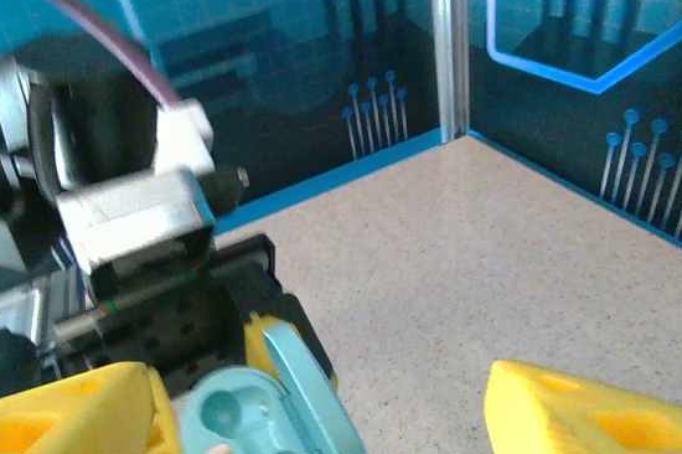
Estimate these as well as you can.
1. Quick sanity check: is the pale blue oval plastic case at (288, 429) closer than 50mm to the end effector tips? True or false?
false
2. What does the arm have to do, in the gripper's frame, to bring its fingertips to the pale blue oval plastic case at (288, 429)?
9mm left / 70mm down / 47mm forward
